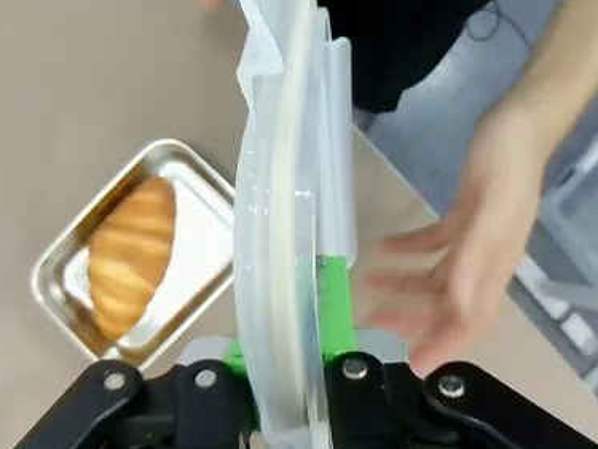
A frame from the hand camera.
Of the point at (160,31) and the point at (557,328), the one nearer the lens is the point at (160,31).
With the point at (163,241) set to zero depth, the point at (402,105) sits at 94.1cm.
Relative to the camera, the point at (568,187) sits at a depth of 140.9cm.
The point at (378,215) appears at a camera distance of 53.4cm.
